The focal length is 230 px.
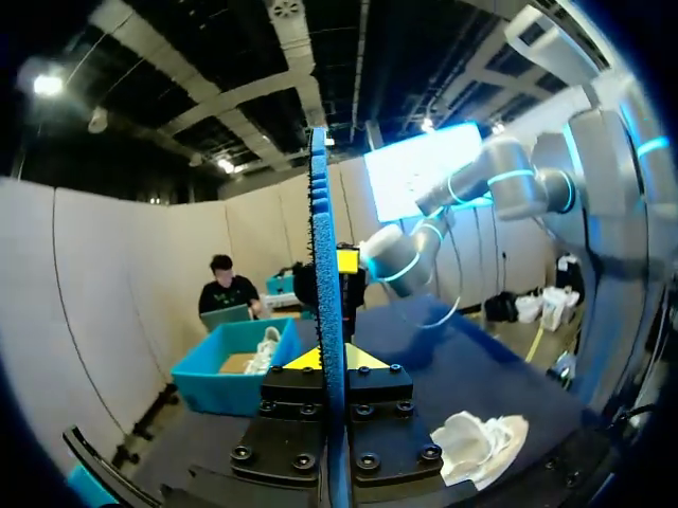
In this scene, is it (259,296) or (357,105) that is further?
(357,105)

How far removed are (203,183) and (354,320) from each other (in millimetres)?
6821

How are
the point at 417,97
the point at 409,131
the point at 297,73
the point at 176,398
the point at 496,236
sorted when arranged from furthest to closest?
1. the point at 409,131
2. the point at 417,97
3. the point at 297,73
4. the point at 496,236
5. the point at 176,398

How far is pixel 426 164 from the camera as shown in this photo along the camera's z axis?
1.55 m

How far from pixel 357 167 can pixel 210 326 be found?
198.7cm

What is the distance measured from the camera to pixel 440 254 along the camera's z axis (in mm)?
2176

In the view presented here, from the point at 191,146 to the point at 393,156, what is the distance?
5.06 metres

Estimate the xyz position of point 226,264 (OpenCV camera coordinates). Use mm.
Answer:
(-939, 41, 1739)

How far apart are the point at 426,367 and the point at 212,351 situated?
2.294 feet

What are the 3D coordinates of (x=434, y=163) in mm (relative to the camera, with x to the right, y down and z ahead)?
(762, -745, 1512)

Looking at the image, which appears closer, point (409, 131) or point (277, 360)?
point (277, 360)

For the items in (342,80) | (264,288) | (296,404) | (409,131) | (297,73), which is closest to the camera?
(296,404)

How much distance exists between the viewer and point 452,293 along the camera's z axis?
2211mm

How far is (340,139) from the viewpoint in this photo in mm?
5505

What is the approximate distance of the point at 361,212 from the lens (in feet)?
7.40

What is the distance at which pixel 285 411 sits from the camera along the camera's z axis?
6.4 cm

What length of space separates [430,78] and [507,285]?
4.40 metres

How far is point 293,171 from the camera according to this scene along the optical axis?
5.99 m

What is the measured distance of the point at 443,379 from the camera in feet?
1.55

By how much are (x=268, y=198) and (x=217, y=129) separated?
328.3cm

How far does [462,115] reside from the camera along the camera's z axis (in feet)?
13.09

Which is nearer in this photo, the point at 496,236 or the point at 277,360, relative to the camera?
the point at 277,360

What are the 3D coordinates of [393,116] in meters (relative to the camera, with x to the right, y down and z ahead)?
(1.468, -3.695, 4.836)
